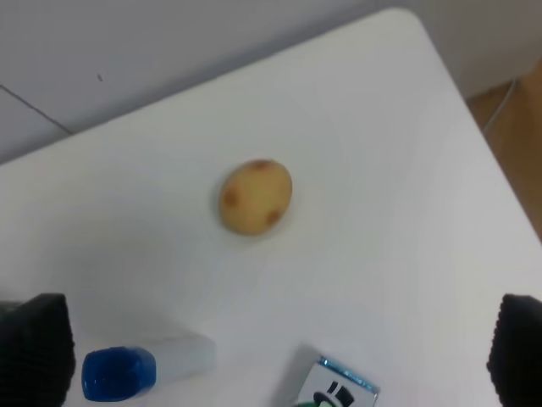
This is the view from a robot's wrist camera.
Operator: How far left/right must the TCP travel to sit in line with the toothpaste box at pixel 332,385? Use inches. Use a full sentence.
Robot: The side offset from the fingertips to the toothpaste box at pixel 332,385 works out to 2.0 in right.
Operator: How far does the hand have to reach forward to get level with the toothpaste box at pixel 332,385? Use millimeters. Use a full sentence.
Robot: The forward distance from the fingertips along the approach axis to the toothpaste box at pixel 332,385 is 225 mm.
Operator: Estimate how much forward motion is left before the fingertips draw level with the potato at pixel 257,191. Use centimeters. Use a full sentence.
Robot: Depth-wise, along the approach, the potato at pixel 257,191 lies in front of the fingers by 31.8 cm.
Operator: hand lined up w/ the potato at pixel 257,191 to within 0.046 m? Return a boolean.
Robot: false
